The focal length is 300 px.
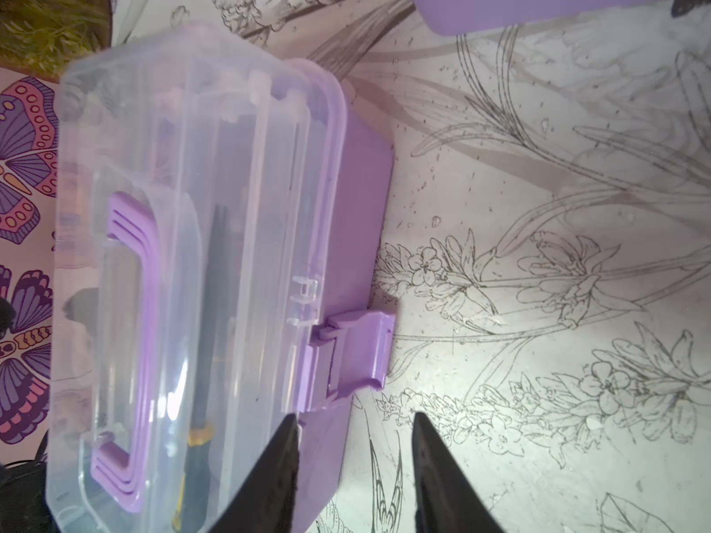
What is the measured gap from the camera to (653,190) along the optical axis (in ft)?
0.430

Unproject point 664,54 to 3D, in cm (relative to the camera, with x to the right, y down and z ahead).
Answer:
(13.2, -8.5, 12.7)

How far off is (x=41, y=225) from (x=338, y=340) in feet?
2.243

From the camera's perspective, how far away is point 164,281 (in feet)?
0.345

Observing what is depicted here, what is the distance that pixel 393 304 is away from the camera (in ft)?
0.648

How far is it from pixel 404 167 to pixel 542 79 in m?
0.081

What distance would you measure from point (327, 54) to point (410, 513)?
30.1 centimetres

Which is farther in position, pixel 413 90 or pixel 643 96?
pixel 413 90

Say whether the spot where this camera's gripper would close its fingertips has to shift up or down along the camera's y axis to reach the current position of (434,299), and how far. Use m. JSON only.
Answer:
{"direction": "up", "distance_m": 0.030}

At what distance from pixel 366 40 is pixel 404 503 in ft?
0.948

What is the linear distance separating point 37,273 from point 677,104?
830mm

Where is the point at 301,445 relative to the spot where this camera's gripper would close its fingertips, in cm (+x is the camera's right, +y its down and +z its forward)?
(-2.9, 4.0, 6.6)

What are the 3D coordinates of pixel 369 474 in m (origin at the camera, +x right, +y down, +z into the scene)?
(0.010, 0.136, 0.213)

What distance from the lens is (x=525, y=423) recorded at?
0.161 metres

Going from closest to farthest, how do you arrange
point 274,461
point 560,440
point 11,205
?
1. point 274,461
2. point 560,440
3. point 11,205

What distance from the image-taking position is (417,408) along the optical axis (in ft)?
0.632

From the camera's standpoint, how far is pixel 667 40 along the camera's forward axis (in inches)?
4.98

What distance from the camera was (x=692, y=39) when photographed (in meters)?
0.123

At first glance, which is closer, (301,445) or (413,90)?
(301,445)

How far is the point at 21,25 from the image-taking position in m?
0.360

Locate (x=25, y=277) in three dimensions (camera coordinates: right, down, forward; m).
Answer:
(-0.590, 0.018, 0.530)

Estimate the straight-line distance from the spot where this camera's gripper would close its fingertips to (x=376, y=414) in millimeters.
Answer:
122

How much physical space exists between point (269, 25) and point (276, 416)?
0.916ft

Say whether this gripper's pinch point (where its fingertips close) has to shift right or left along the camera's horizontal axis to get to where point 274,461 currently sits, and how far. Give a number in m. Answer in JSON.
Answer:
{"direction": "left", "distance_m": 0.020}

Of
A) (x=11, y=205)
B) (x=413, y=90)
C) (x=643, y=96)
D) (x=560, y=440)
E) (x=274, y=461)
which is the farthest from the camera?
(x=11, y=205)

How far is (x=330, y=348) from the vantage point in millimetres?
151

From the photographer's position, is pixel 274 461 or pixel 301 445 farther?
pixel 301 445
